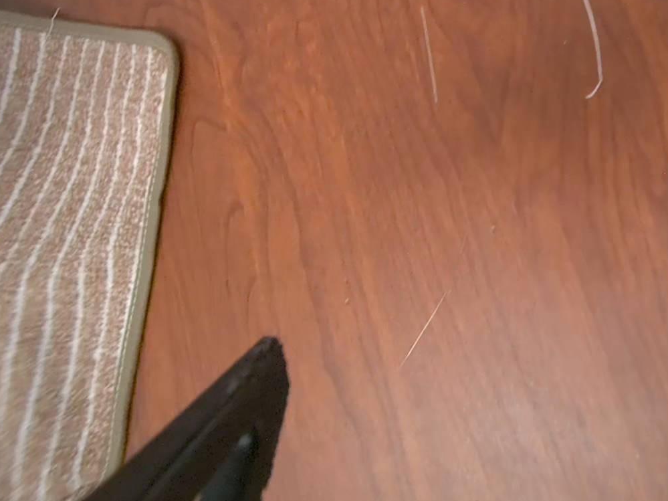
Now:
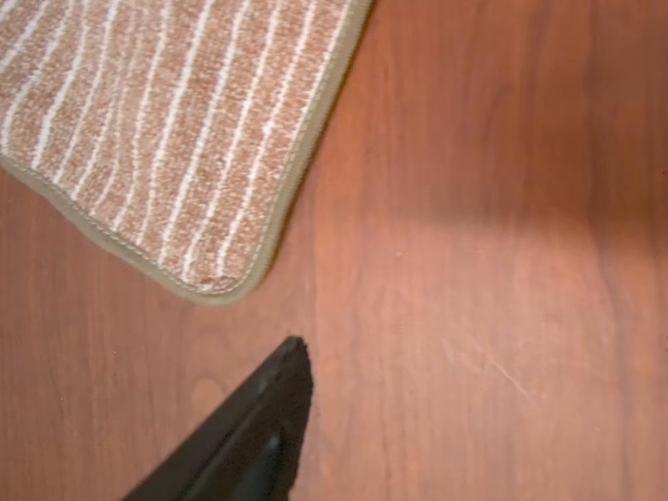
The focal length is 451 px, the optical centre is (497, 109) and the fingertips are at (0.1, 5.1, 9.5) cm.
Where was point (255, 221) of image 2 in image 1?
[101, 431]
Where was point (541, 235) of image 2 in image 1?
[296, 384]
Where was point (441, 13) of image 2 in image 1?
[202, 234]
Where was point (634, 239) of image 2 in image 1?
[356, 369]
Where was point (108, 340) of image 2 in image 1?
out of view
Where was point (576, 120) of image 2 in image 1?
[301, 289]
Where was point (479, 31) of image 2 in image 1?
[229, 242]
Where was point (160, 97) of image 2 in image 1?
out of view
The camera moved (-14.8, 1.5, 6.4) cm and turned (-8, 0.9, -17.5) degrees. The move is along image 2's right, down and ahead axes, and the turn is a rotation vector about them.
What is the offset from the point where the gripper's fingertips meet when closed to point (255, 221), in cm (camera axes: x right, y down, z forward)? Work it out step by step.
In image 1: (101, 431)
Lens distortion: small
Corrected for the turn = (101, 431) rotated by (8, -0.9, 17.5) degrees = (49, 226)
Shift in x = 49 - 255 = -206 px
Pixels from centre = 49 - 497 = -448 px
Depth = (focal length × move right - pixels from centre × move ahead) / shift = (451 × (-14.8) - (-448) × 6.4) / (-206) = (-6674.8 - (-2867.2)) / (-206) = -3807.6 / (-206) = 18.5 cm
Right of the camera ≈ -10.0 cm
Down from the camera ≈ 4.3 cm
From the fingertips = (right, down, depth) - fingertips = (-10.0, 4.3, 18.5) - (0.1, 5.1, 9.5) = (-10.1, -0.8, 9.0) cm
Between the fingers? no
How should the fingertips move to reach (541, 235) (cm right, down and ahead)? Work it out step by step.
In image 1: (296, 384)
Lens distortion: small
Corrected for the turn = (296, 384) rotated by (8, -0.9, 17.5) degrees = (240, 238)
Shift in x = 240 - 541 = -301 px
Pixels from centre = 240 - 497 = -257 px
Depth = (focal length × move right - pixels from centre × move ahead) / shift = (451 × (-14.8) - (-257) × 6.4) / (-301) = (-6674.8 - (-1644.8)) / (-301) = -5030 / (-301) = 16.7 cm
Right of the camera ≈ 1.6 cm
Down from the camera ≈ 4.3 cm
From the fingertips = (right, down, depth) - fingertips = (1.6, 4.3, 16.7) - (0.1, 5.1, 9.5) = (1.5, -0.8, 7.2) cm
Between the fingers? no
